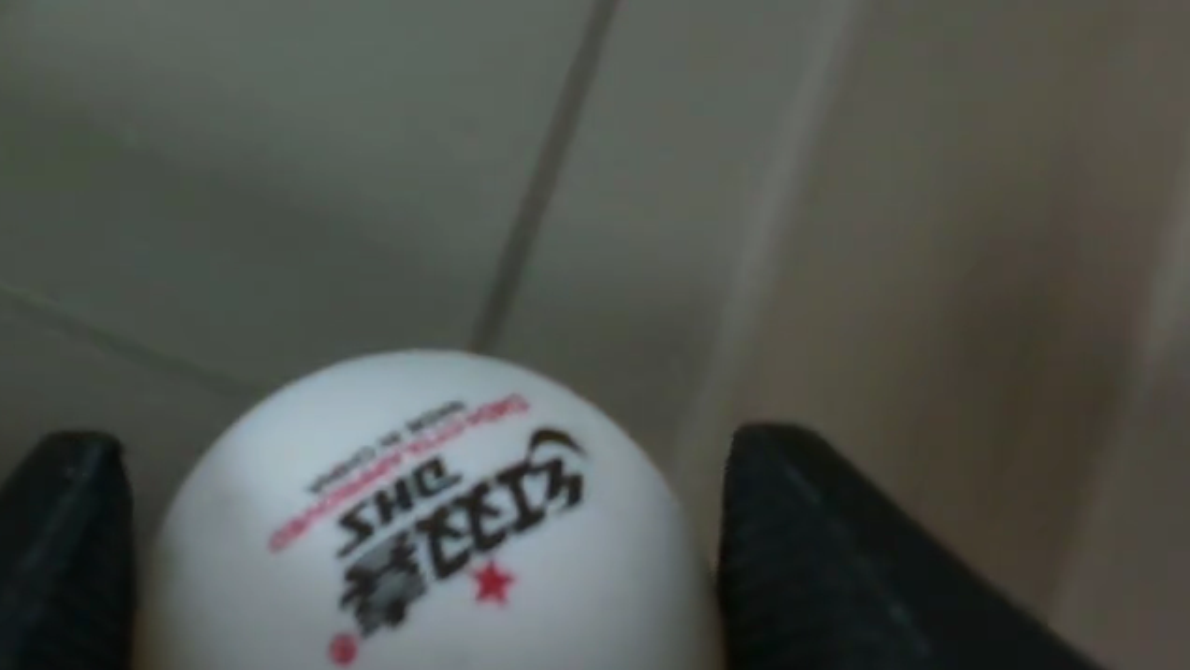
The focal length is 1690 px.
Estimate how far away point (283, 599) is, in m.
0.101
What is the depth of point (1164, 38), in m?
0.159
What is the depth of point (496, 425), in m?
0.109
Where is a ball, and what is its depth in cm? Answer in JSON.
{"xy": [425, 588], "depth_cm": 10.0}
